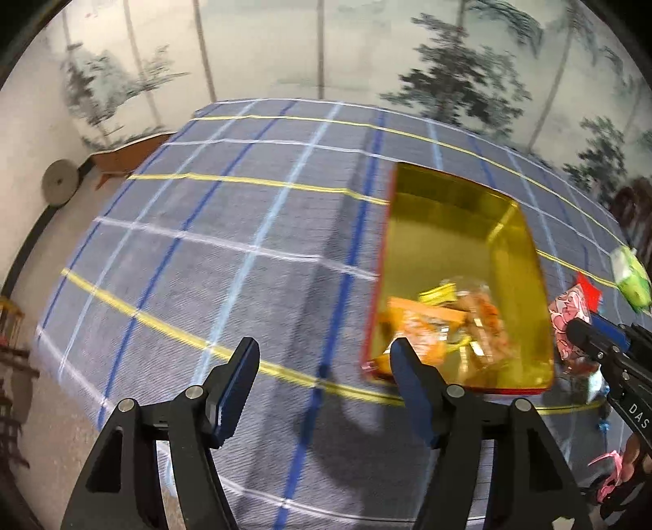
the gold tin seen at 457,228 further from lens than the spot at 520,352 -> Yes
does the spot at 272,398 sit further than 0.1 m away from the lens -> Yes
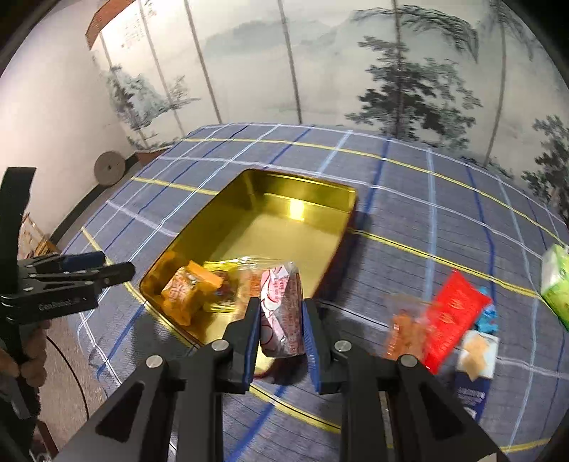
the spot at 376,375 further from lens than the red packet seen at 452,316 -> No
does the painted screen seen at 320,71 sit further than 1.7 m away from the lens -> No
